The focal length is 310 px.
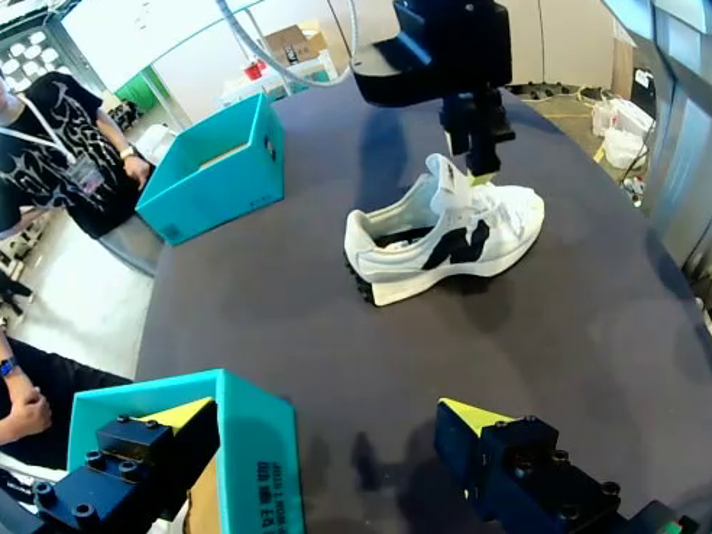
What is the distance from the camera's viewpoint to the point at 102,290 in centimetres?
209.6

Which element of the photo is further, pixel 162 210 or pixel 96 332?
pixel 96 332

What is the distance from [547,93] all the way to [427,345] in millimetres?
2836

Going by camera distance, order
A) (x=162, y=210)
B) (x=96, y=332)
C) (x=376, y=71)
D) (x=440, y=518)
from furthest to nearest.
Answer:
1. (x=96, y=332)
2. (x=162, y=210)
3. (x=440, y=518)
4. (x=376, y=71)

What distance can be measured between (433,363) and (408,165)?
382mm

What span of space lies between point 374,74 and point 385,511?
15.41 inches

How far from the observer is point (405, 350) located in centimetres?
35.7

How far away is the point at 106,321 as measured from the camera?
5.974ft

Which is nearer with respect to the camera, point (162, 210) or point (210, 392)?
point (210, 392)

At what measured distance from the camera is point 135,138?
4.103 m

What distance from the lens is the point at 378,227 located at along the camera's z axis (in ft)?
1.275

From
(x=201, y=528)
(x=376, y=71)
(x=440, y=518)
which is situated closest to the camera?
(x=376, y=71)

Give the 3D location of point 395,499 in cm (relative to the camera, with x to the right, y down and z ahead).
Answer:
(4.8, 24.4, 25.3)

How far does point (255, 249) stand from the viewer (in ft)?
1.762

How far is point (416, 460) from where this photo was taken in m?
0.276

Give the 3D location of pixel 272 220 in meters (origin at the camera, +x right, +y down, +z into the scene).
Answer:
(-0.159, -0.091, 0.572)

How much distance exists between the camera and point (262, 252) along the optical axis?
1.724 feet

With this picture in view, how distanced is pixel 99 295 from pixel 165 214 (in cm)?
246.0

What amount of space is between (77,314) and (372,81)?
3276 mm

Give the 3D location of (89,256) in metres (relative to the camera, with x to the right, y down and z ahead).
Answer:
(-3.114, -0.188, 2.588)

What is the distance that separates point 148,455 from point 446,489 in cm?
30.6

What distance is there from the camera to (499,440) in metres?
0.066

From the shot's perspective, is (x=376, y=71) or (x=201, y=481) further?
(x=201, y=481)
